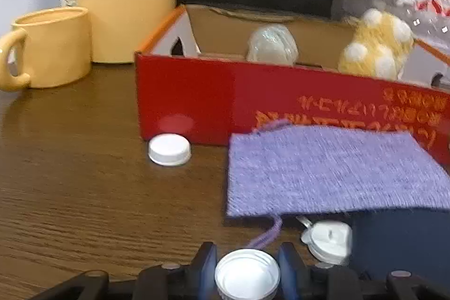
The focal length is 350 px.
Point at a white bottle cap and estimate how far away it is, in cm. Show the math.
Location: (168, 149)
Edges: (148, 150), (190, 150)
Span in the image = 190 - 148 = 42 px
Physical span: about 3.0 cm
Depth = focal length * physical span / span in the image = 350 * 3.0 / 42 = 25.0 cm
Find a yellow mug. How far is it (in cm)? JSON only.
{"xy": [51, 42], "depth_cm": 31.3}
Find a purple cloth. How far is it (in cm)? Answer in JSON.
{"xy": [288, 170], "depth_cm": 19.9}
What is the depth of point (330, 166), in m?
0.204
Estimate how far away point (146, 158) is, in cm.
24.6
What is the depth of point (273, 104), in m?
0.245
